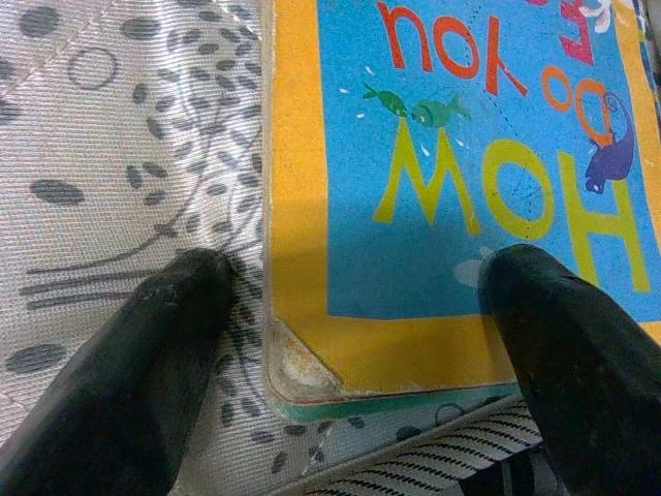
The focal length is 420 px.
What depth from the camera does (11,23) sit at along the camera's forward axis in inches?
3.39

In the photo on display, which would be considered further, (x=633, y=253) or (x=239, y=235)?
(x=633, y=253)

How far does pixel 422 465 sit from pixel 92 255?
3.42 inches

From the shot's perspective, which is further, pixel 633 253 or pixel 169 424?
pixel 633 253

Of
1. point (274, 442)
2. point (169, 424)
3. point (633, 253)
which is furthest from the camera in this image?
point (633, 253)

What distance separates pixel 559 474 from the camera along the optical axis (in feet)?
0.229

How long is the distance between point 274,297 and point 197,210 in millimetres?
29

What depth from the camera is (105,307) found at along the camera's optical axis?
0.283 ft

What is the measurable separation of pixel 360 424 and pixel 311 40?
0.304ft

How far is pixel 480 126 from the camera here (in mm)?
117

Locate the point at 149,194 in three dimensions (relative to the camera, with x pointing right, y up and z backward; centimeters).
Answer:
(-4.3, 1.3, -9.6)

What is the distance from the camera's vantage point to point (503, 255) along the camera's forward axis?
9.5cm

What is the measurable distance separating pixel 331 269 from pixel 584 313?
0.049m

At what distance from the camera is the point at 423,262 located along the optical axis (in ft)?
0.328

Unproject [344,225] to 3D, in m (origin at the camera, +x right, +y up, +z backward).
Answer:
(0.002, 0.005, -0.094)

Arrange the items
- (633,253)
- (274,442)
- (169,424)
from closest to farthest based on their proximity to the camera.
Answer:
(169,424)
(274,442)
(633,253)

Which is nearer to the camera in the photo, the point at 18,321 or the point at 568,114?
the point at 18,321

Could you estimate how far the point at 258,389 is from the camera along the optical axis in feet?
0.306

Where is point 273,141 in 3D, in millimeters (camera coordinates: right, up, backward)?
(-14, 25, -95)

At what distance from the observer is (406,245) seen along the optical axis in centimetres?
9.9

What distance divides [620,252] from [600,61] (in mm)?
69

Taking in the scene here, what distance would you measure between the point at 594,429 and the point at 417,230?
0.176 ft

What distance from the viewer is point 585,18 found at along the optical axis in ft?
0.485
